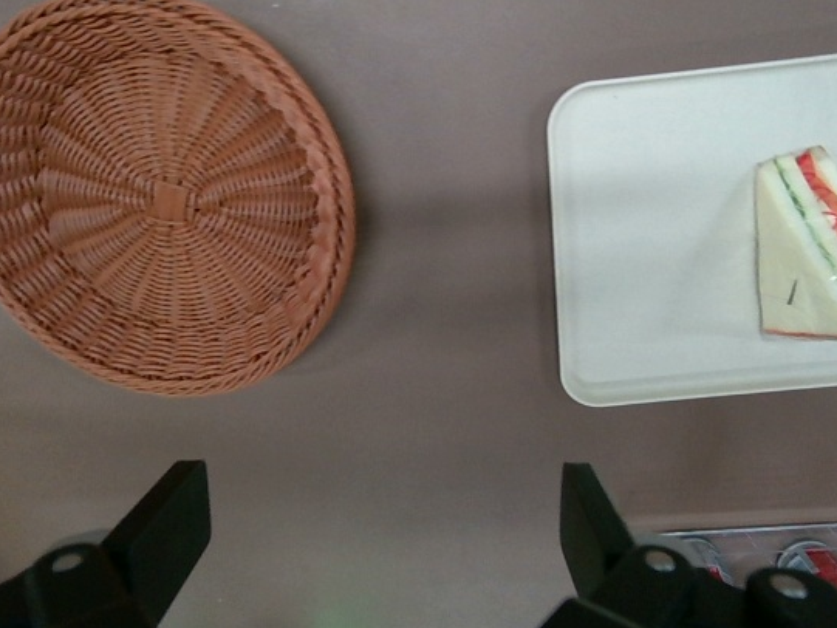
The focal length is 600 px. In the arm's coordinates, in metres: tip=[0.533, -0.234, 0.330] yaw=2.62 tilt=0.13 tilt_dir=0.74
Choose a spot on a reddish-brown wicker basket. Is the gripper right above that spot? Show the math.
Reddish-brown wicker basket: at (153, 194)
Going straight down, the gripper lands at: (432, 228)
Gap right in the picture ≈ -0.215 m
Gap up in the picture ≈ 0.030 m
Picture right, in the arm's axes = (cos(yaw), sin(yaw)) = (cos(2.62), sin(2.62)) = (-0.867, 0.498)
Picture up, in the arm's axes = (-sin(yaw), cos(yaw)) = (-0.498, -0.867)
Move = gap right × picture right + gap up × picture up = -0.215 × (-0.867, 0.498) + 0.030 × (-0.498, -0.867) = (0.171, -0.133) m
Target = tip + move = (0.533, -0.234) + (0.171, -0.133) = (0.704, -0.367) m
Distance to move = √(0.171² + (-0.133)²) = 0.217 m
Lined up (within 0.02 m)? 0.217 ≥ 0.02, so no
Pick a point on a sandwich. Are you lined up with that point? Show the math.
Sandwich: at (831, 252)
Going straight down, the gripper lands at: (432, 228)
Gap right in the picture ≈ 0.274 m
Gap up in the picture ≈ -0.004 m
Picture right, in the arm's axes = (cos(yaw), sin(yaw)) = (cos(2.62), sin(2.62)) = (-0.867, 0.498)
Picture up, in the arm's axes = (-sin(yaw), cos(yaw)) = (-0.498, -0.867)
Move = gap right × picture right + gap up × picture up = 0.274 × (-0.867, 0.498) + (-0.004) × (-0.498, -0.867) = (-0.236, 0.140) m
Target = tip + move = (0.533, -0.234) + (-0.236, 0.140) = (0.297, -0.094) m
Distance to move = √((-0.236)² + 0.140²) = 0.274 m
Lined up (within 0.02 m)? 0.274 ≥ 0.02, so no
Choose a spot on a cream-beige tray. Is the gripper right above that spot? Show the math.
Cream-beige tray: at (630, 238)
Going straight down, the gripper lands at: (432, 228)
Gap right in the picture ≈ 0.157 m
Gap up in the picture ≈ -0.009 m
Picture right, in the arm's axes = (cos(yaw), sin(yaw)) = (cos(2.62), sin(2.62)) = (-0.867, 0.498)
Picture up, in the arm's axes = (-sin(yaw), cos(yaw)) = (-0.498, -0.867)
Move = gap right × picture right + gap up × picture up = 0.157 × (-0.867, 0.498) + (-0.009) × (-0.498, -0.867) = (-0.132, 0.086) m
Target = tip + move = (0.533, -0.234) + (-0.132, 0.086) = (0.401, -0.148) m
Distance to move = √((-0.132)² + 0.086²) = 0.158 m
Lined up (within 0.02 m)? 0.158 ≥ 0.02, so no
